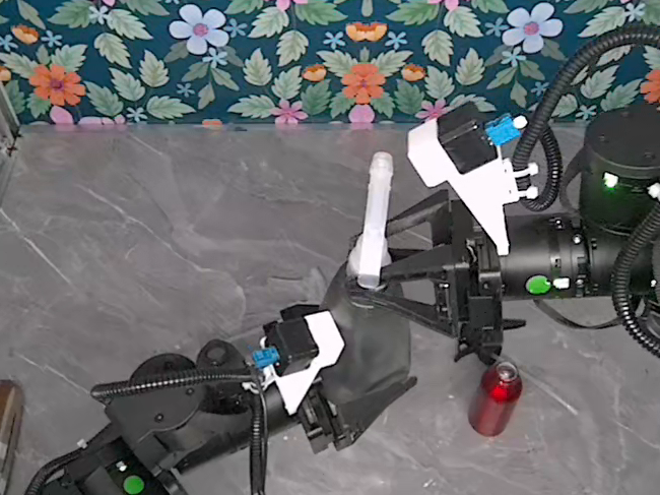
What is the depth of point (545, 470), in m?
0.88
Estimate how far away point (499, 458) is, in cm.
89.0
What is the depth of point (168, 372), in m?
0.53
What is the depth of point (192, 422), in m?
0.52
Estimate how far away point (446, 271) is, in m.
0.46
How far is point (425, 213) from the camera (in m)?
0.52
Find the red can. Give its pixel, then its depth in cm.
(491, 408), 87.3 cm
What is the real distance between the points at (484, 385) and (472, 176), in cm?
46.4
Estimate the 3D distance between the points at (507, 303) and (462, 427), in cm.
47.2
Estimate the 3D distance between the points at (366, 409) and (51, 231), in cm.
68.9
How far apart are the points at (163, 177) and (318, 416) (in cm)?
66.8
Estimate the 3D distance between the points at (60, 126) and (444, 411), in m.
0.79
